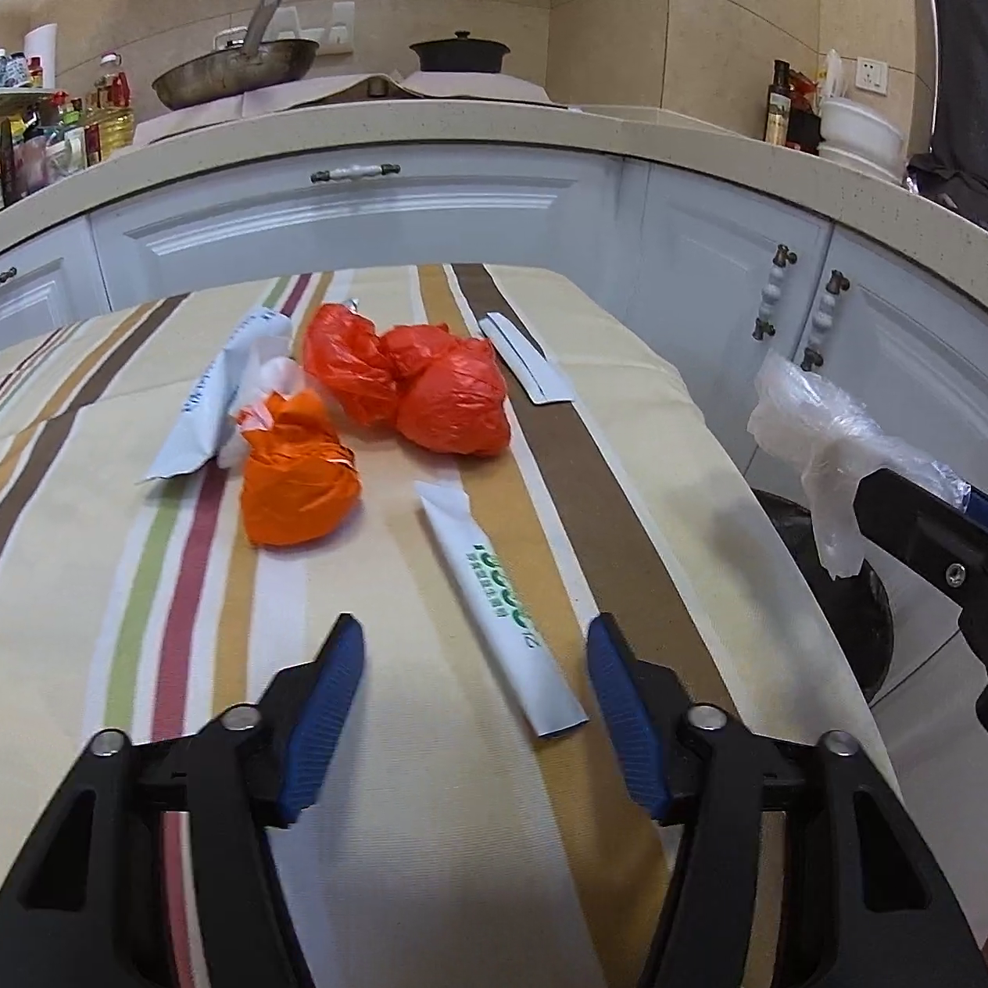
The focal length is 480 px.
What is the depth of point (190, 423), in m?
0.17
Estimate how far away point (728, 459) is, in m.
0.20
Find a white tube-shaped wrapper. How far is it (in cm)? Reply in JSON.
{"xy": [551, 707], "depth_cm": 11.4}
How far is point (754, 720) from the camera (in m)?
0.12
